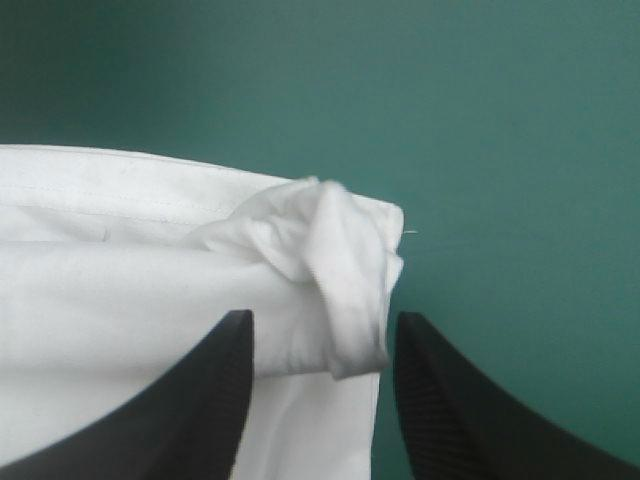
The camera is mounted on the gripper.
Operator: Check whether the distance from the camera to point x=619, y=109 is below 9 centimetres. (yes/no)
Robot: no
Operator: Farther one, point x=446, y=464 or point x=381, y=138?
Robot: Of point x=446, y=464 and point x=381, y=138, the more remote from the camera is point x=381, y=138.
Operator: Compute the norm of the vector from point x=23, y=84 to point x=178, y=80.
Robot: In the real scene, point x=23, y=84 and point x=178, y=80 are separated by 5.9 centimetres, point to point.
